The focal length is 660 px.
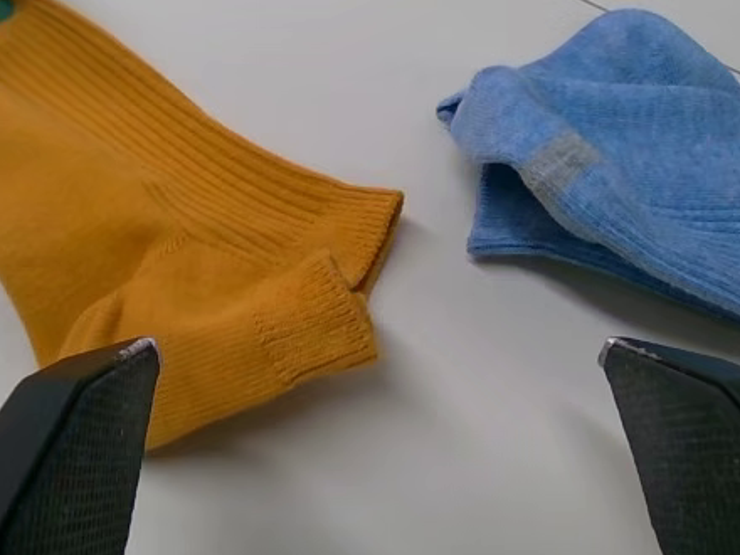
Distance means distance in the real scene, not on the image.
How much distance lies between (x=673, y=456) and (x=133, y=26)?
219mm

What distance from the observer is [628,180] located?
0.547 feet

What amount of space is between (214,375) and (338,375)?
32mm

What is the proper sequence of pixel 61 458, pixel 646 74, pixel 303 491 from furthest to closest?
pixel 646 74
pixel 303 491
pixel 61 458

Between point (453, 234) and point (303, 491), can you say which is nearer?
point (303, 491)

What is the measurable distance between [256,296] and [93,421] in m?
0.067

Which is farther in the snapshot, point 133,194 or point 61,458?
point 133,194

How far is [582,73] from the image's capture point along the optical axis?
19.8 cm

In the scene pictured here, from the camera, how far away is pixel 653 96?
0.603ft

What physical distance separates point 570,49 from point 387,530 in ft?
0.500

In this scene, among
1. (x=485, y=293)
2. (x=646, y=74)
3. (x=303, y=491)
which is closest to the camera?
(x=303, y=491)

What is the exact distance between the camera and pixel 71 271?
150mm

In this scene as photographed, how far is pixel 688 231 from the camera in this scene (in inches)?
6.01

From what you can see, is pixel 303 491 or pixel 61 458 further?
pixel 303 491

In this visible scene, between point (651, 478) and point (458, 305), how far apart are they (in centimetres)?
7.3

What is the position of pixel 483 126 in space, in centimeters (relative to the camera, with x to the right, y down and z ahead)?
(2.8, -3.7, 16.5)

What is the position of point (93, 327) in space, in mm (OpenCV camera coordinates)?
(-60, 11, 138)

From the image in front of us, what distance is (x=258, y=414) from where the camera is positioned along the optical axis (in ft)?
0.473

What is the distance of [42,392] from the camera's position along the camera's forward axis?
0.071 m

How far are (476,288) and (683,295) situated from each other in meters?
0.047

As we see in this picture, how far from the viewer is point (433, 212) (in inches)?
6.92

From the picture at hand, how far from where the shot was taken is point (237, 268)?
154mm

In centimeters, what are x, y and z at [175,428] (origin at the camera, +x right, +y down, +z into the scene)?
(-3.8, 3.0, 12.8)
